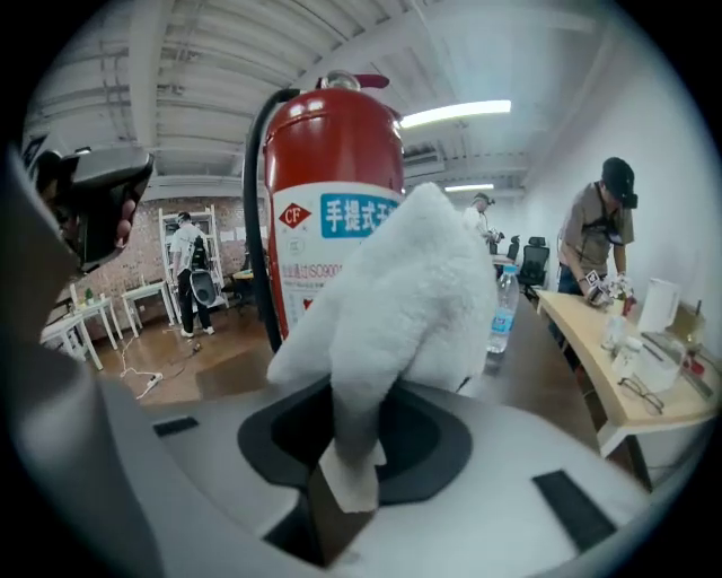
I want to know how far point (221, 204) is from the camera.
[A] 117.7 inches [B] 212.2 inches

A

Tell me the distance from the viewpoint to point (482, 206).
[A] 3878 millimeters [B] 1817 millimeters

B

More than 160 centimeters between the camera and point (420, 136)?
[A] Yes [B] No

A

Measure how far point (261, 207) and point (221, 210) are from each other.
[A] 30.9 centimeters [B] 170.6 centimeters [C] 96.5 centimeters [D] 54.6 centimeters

C

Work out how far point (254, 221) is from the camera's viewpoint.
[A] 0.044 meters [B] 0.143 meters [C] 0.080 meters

B

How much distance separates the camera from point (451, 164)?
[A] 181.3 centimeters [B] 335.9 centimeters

B

